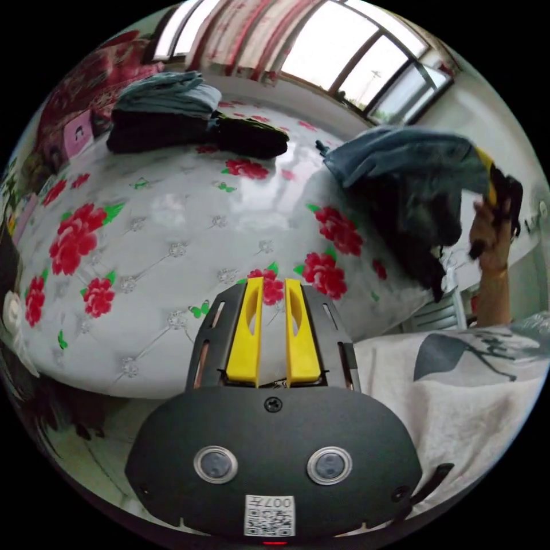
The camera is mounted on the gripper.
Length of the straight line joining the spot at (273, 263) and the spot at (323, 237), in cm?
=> 20.8
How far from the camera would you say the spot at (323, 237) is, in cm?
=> 48.3
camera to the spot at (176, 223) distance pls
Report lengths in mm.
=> 326
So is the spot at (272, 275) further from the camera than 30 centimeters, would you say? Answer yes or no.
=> Yes.
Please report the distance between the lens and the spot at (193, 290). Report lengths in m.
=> 0.291
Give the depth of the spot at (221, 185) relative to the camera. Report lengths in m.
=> 0.415
